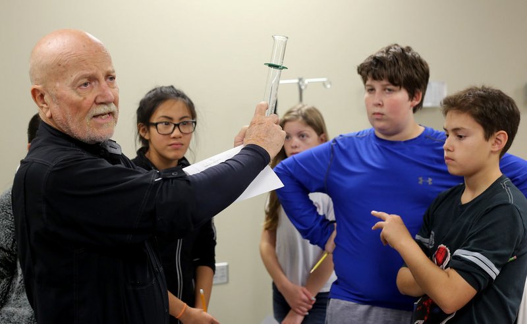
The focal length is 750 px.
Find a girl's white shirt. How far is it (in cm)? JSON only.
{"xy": [301, 247], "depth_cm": 269.8}
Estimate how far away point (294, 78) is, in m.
3.38
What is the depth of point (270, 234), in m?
2.78
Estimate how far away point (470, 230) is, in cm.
183.5
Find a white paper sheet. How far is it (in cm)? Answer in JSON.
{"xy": [254, 186], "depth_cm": 175.4}
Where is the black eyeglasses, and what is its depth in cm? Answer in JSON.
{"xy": [172, 126], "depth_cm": 229.9}
